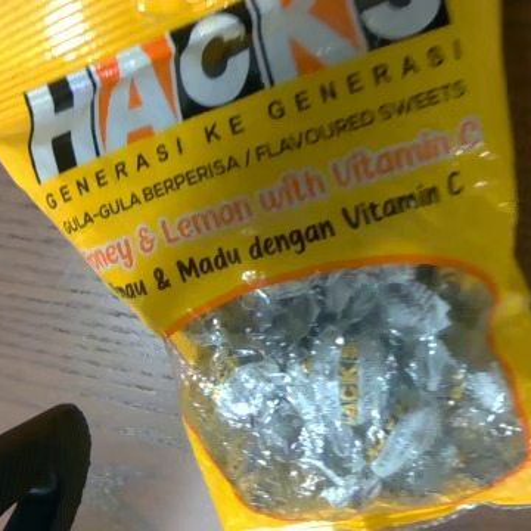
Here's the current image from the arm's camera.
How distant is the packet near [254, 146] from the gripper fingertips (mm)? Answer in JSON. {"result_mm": 58}
